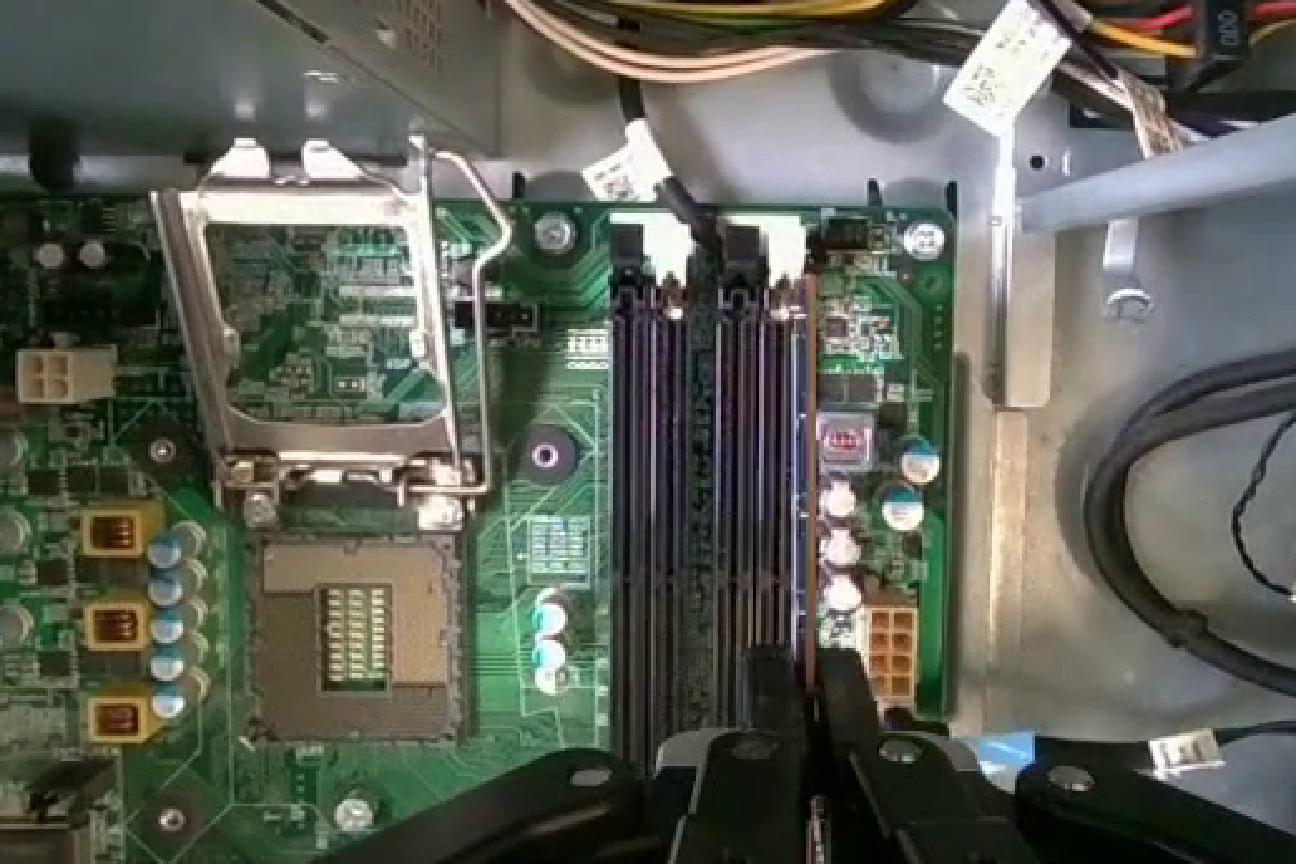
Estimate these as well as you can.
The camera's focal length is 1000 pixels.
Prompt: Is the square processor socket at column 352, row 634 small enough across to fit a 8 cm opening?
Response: Yep

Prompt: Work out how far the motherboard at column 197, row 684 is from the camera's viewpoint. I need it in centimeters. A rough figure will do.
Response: Roughly 20 cm

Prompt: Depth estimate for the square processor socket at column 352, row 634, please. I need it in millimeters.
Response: Roughly 197 mm

